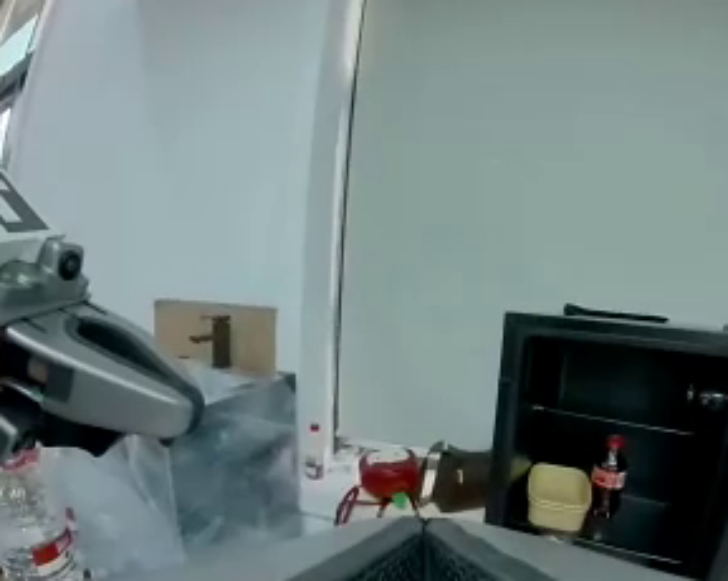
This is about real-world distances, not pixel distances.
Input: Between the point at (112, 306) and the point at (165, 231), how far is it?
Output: About 50 cm.
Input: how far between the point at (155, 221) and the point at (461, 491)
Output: Approximately 157 cm.
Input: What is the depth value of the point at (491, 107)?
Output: I'd say 128 cm.
